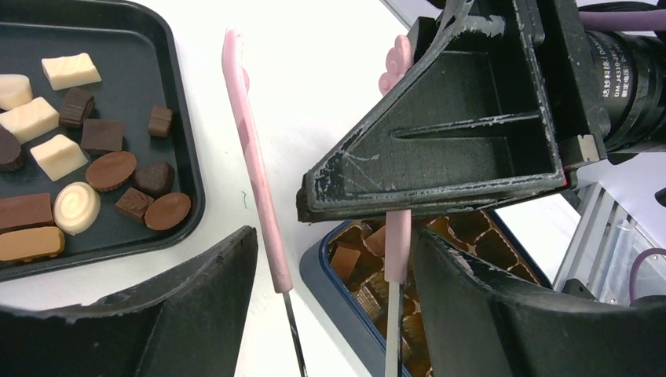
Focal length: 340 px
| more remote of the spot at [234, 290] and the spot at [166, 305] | spot at [234, 290] |
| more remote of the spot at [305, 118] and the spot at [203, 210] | spot at [305, 118] |
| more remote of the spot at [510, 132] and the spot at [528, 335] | spot at [510, 132] |
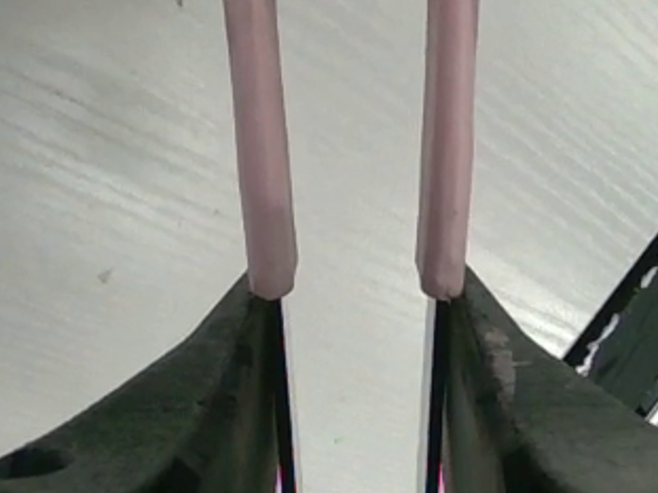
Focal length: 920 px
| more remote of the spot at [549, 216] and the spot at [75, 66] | spot at [549, 216] |
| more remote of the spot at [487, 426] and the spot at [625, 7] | spot at [625, 7] |
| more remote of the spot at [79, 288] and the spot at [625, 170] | spot at [625, 170] |
